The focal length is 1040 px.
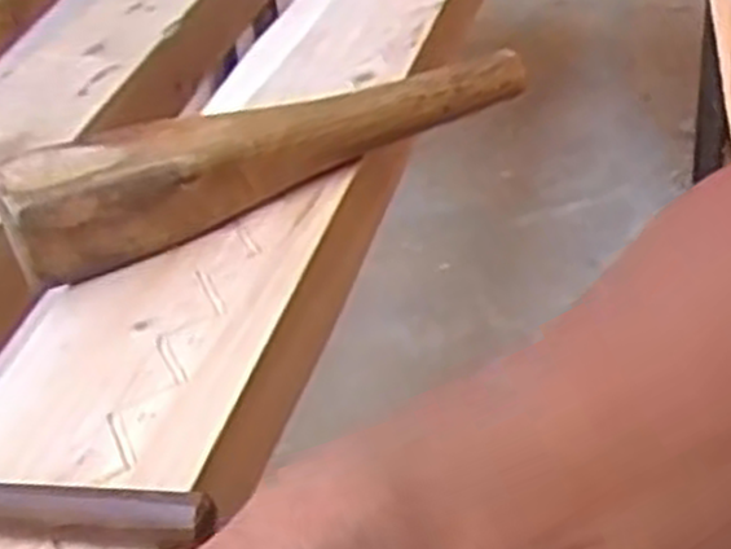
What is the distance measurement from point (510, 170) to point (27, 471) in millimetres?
1428

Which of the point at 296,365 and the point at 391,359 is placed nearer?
the point at 296,365

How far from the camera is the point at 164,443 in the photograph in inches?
14.94

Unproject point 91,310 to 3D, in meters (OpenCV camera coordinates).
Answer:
(-0.120, 0.016, 0.453)

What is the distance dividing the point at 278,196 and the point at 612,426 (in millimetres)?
317

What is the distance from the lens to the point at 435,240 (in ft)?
5.367

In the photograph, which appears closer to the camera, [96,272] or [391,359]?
[96,272]

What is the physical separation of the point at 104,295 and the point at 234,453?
11.4cm

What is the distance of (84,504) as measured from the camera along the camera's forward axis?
33.4 centimetres

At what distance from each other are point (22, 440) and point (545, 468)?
0.787 ft

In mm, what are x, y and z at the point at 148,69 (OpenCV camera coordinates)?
(-149, -141, 708)

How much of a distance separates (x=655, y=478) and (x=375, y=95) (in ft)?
1.145

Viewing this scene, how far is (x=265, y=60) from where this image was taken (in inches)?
26.41

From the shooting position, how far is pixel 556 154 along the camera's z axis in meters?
1.744

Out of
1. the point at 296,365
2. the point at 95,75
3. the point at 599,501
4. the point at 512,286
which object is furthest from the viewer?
the point at 512,286

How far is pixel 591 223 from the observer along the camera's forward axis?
5.355 ft

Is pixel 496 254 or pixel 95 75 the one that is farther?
pixel 496 254

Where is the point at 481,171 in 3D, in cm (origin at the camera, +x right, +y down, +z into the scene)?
(19.1, -16.9, 170.6)

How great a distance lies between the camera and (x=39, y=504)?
338mm

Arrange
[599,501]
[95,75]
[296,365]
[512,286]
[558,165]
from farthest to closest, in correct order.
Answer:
[558,165], [512,286], [95,75], [296,365], [599,501]

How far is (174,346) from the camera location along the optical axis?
42.8 centimetres

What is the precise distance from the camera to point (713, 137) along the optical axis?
5.342ft

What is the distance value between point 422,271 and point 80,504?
1.234 meters
